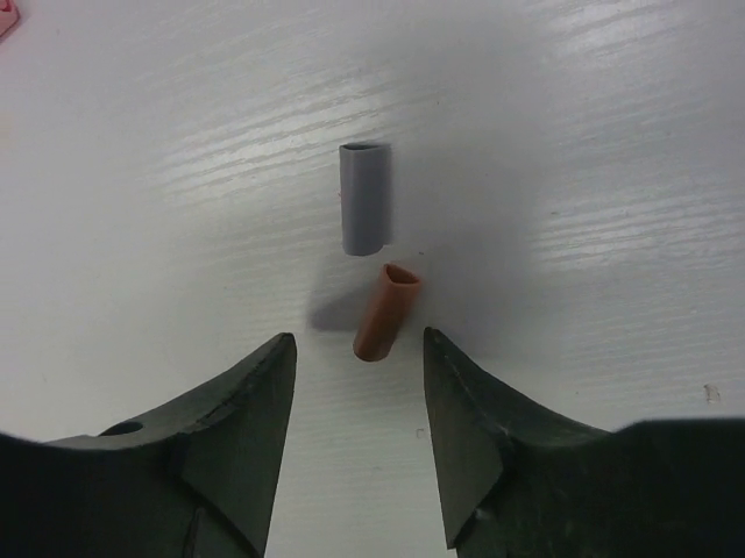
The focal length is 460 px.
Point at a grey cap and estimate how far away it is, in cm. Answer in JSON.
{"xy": [363, 162], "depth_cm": 12.5}
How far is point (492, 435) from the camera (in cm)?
6.7
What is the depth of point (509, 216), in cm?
12.8
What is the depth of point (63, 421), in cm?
20.6
